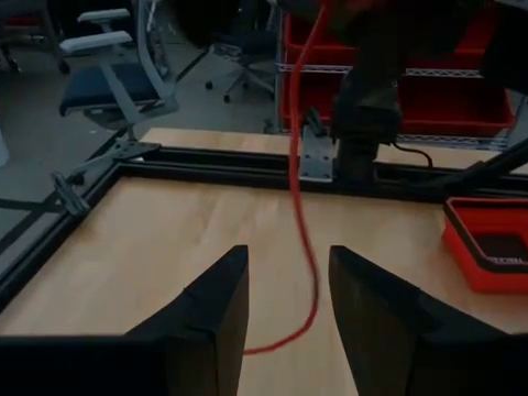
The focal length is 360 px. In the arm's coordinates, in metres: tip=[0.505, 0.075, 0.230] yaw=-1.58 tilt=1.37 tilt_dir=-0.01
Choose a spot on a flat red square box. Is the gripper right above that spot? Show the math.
Flat red square box: at (513, 244)
Spot straight below the gripper: below the image
Error right in the image ~ 0.295 m
Error up in the image ~ 0.252 m
Image right, in the arm's axes = (cos(yaw), sin(yaw)) = (cos(-1.58), sin(-1.58)) = (-0.009, -1.000)
Image up, in the arm's axes = (-sin(yaw), cos(yaw)) = (1.000, -0.009)
Move = error right * image right + error up * image up = 0.295 * (-0.009, -1.000) + 0.252 * (1.000, -0.009) = (0.249, -0.297) m
Goal = tip + move = (0.505, 0.075) + (0.249, -0.297) = (0.754, -0.222) m
Distance to move = sqrt(0.249**2 + (-0.297)**2) = 0.388 m
Lined up (within 0.02 m)? 0.388 >= 0.02, so no
